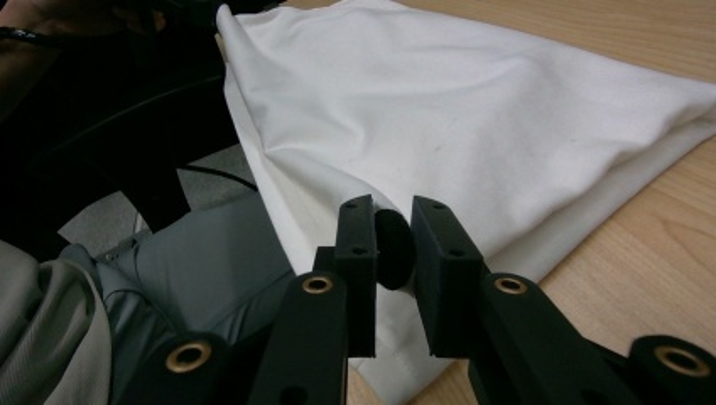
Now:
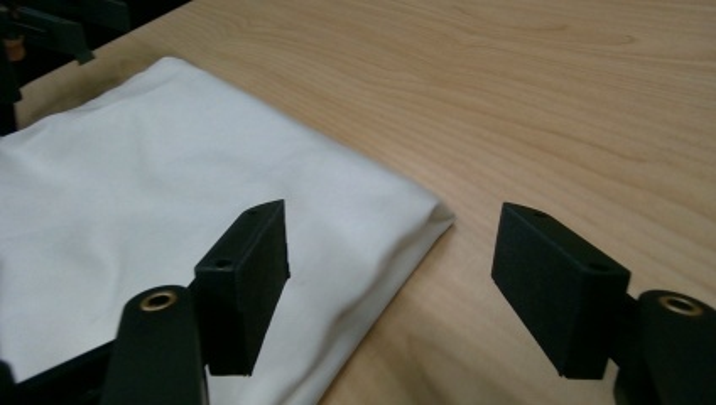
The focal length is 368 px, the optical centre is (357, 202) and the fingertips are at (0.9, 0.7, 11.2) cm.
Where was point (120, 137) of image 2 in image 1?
[342, 36]
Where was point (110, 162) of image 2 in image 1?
[334, 53]
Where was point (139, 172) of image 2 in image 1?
[363, 62]
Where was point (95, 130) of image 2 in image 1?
[318, 30]
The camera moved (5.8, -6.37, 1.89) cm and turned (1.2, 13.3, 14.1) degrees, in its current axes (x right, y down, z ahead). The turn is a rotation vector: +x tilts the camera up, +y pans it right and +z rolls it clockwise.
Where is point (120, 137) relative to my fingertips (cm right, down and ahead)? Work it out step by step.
Match in image 1: (342, 36)
Lens distortion: small
Corrected for the turn = (342, 36) rotated by (-1.2, -13.3, -14.1) degrees = (214, 57)
Disparity in x = 214 - 120 = 94 px
Pixels from centre = 214 - 357 = -143 px
Depth = (focal length × move right - pixels from centre × move ahead) / disparity = (368 × 5.8 - (-143) × 1.89) / 94 = (2134.4 - (-270.27)) / 94 = 2404.67 / 94 = 25.6 cm
Right of the camera ≈ -16.7 cm
Down from the camera ≈ -4.5 cm
From the fingertips = (right, down, depth) - fingertips = (-16.7, -4.5, 25.6) - (0.9, 0.7, 11.2) = (-17.6, -5.2, 14.4) cm
Is that point where the fingertips would close? no
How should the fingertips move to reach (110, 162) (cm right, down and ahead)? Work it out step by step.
Match in image 1: (334, 53)
Lens distortion: small
Corrected for the turn = (334, 53) rotated by (-1.2, -13.3, -14.1) degrees = (210, 75)
Disparity in x = 210 - 110 = 100 px
Pixels from centre = 210 - 357 = -147 px
Depth = (focal length × move right - pixels from centre × move ahead) / disparity = (368 × 5.8 - (-147) × 1.89) / 100 = (2134.4 - (-277.83)) / 100 = 2412.23 / 100 = 24.1 cm
Right of the camera = (x - centre x) × depth / focal length = (110 - 357) × 24.1 / 368 = -16.2 cm
Down from the camera = (y - centre y) × depth / focal length = (162 - 202) × 24.1 / 368 = -2.6 cm
From the fingertips = (right, down, depth) - fingertips = (-16.2, -2.6, 24.1) - (0.9, 0.7, 11.2) = (-17.1, -3.3, 12.9) cm
Is that point where the fingertips would close? no
